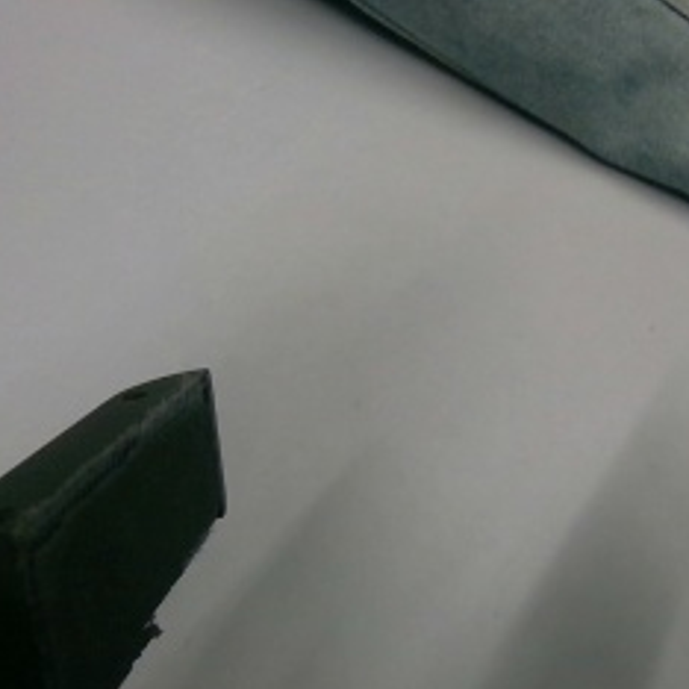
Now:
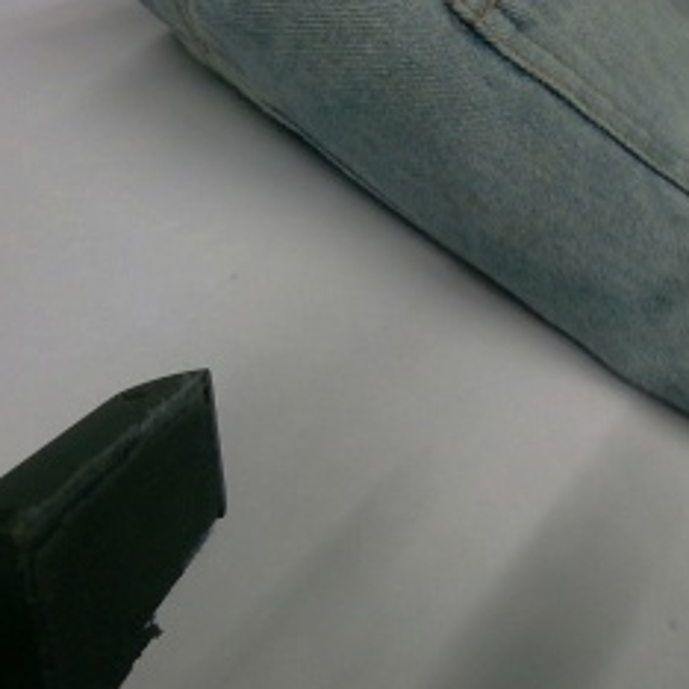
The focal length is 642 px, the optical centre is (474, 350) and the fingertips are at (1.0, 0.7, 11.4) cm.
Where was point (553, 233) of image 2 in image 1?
[536, 23]
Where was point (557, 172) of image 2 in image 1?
out of view
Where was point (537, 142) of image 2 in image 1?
out of view
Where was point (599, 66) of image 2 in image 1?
out of view
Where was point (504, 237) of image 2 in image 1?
[496, 32]
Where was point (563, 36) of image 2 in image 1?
out of view
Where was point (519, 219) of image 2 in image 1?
[507, 13]
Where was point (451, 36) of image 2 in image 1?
out of view
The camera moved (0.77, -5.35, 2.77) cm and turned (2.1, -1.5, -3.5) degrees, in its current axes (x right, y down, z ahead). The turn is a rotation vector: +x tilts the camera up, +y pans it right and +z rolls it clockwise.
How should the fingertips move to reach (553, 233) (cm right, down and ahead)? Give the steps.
In image 1: (536, 23)
Lens distortion: small
Without the rotation = (536, 23) rotated by (-2.1, 1.5, 3.5) degrees = (571, 56)
Parallax in y = 56 - 233 = -177 px
Pixels from centre = 56 - 350 = -294 px
Depth = (focal length * move down - pixels from centre * move ahead) / parallax = (642 * (-5.35) - (-294) * 2.77) / (-177) = (-3434.7 - (-814.38)) / (-177) = -2620.32 / (-177) = 14.8 cm
Right of the camera = (x - centre x) * depth / focal length = (553 - 474) * 14.8 / 642 = 1.8 cm
Down from the camera = (y - centre y) * depth / focal length = (233 - 350) * 14.8 / 642 = -2.7 cm
Offset = (right, down, depth) - fingertips = (1.8, -2.7, 14.8) - (1.0, 0.7, 11.4) = (0.8, -3.4, 3.4) cm
Between the fingers? no
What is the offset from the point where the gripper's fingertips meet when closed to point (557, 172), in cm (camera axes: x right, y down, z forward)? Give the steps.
In image 1: out of view, so can't triangulate
Depth ≈ 14.8 cm
Right of the camera = (x - centre x) * depth / focal length = (557 - 474) * 14.8 / 642 = 1.9 cm
Down from the camera = (y - centre y) * depth / focal length = (172 - 350) * 14.8 / 642 = -4.1 cm
Offset = (right, down, depth) - fingertips = (1.9, -4.1, 14.8) - (1.0, 0.7, 11.4) = (0.9, -4.8, 3.4) cm
Between the fingers? no
